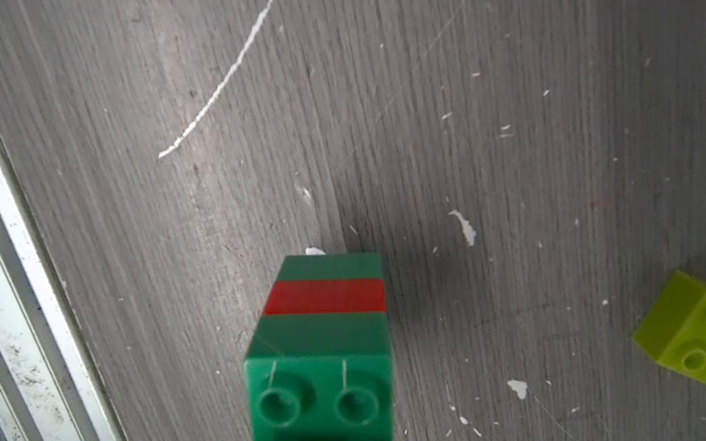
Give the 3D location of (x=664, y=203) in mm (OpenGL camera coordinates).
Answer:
(117, 5, -179)

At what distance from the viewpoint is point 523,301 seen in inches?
7.53

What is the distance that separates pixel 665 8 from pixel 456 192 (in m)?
0.087

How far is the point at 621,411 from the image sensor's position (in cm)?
20.4

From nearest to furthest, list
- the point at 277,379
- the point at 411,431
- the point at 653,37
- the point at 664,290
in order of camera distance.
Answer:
the point at 277,379, the point at 653,37, the point at 664,290, the point at 411,431

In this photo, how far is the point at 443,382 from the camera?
0.667ft

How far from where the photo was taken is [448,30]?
165 millimetres

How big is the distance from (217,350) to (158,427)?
0.054m

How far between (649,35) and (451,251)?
9.6 cm

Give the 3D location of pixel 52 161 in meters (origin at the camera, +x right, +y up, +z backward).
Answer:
(-0.123, 0.022, -0.183)

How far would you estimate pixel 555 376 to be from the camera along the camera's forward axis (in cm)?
20.0

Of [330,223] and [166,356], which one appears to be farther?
[166,356]

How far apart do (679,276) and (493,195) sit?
7.8 centimetres

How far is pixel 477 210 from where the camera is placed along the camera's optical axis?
182 millimetres

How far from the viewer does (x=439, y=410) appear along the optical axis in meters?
0.207

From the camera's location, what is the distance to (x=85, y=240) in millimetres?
192

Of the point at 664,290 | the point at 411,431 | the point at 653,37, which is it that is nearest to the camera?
the point at 653,37

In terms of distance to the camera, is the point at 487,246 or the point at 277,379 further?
the point at 487,246

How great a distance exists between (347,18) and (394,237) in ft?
0.255

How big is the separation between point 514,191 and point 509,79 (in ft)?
0.126

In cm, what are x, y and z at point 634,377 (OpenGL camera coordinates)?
(12.0, -6.4, -19.9)

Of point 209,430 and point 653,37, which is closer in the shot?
point 653,37

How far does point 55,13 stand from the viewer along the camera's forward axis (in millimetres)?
168
